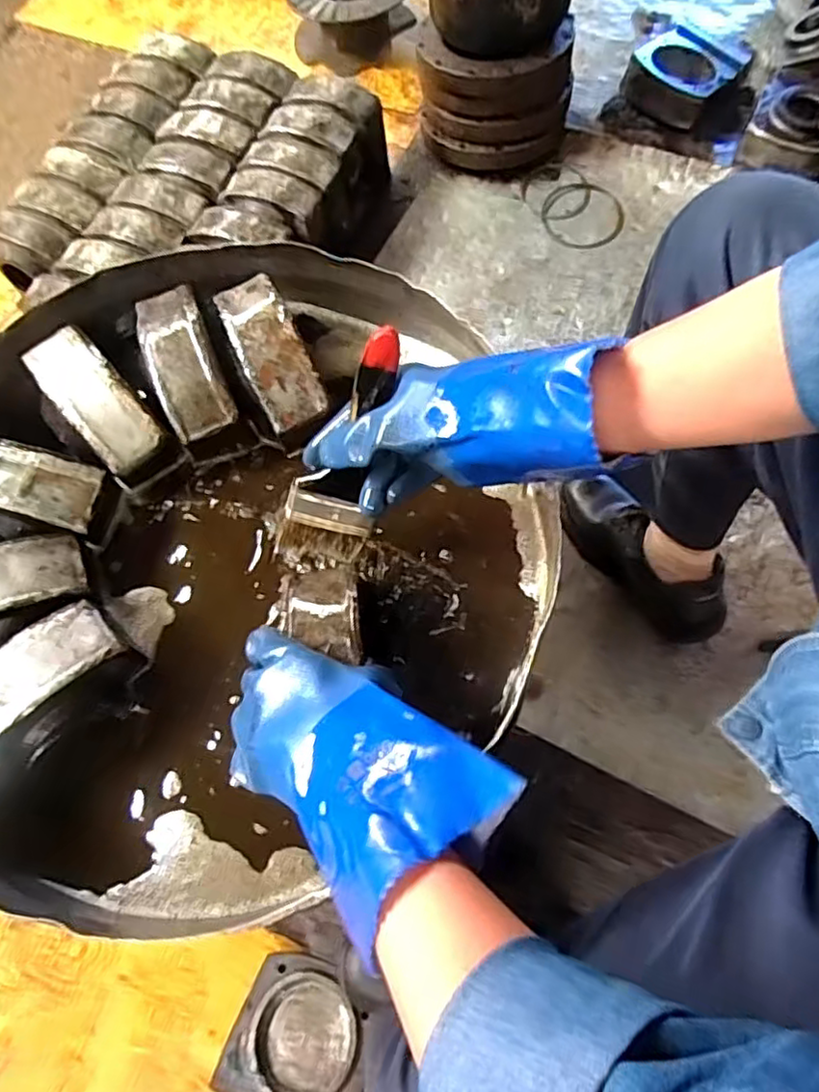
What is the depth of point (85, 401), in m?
0.579
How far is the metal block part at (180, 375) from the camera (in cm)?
60.3
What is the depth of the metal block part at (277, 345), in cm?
59.5
